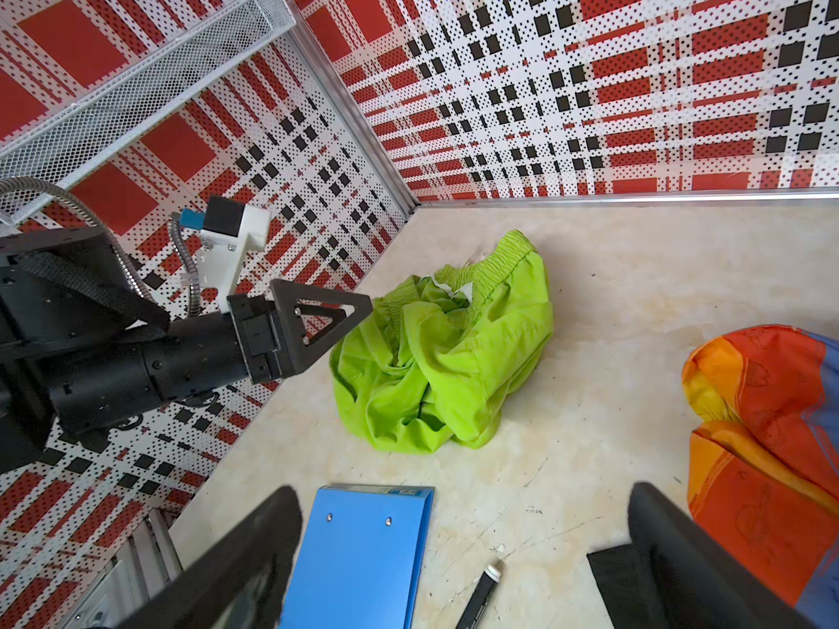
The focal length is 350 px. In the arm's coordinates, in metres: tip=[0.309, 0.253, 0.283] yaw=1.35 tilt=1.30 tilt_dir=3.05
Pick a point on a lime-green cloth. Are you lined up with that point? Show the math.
Lime-green cloth: pixel (428, 365)
Going straight down, the gripper lands at: (612, 627)
Error right in the image ~ -0.105 m
Error up in the image ~ 0.179 m
Image right, in the arm's axes = (cos(yaw), sin(yaw)) = (cos(1.35), sin(1.35)) = (0.219, 0.976)
Image up, in the arm's axes = (-sin(yaw), cos(yaw)) = (-0.976, 0.219)
Move = error right * image right + error up * image up = -0.105 * (0.219, 0.976) + 0.179 * (-0.976, 0.219) = (-0.198, -0.063) m
Goal = tip + move = (0.309, 0.253) + (-0.198, -0.063) = (0.111, 0.190) m
Length of the move = sqrt((-0.198)**2 + (-0.063)**2) = 0.208 m
Lined up (within 0.02 m)? 0.208 >= 0.02, so no
